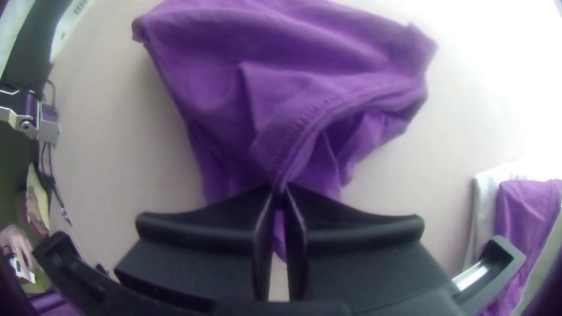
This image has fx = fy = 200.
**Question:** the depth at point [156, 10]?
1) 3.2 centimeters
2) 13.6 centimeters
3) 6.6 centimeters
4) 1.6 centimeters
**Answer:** 2)

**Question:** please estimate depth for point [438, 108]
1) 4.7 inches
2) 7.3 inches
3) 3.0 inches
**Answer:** 2)

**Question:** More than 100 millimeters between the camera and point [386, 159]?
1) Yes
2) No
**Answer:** 1)

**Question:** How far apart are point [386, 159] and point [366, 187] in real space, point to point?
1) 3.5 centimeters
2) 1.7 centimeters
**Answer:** 1)

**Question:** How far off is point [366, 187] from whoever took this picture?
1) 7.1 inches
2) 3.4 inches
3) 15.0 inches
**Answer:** 1)

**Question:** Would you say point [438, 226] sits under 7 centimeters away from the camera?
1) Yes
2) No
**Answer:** 2)

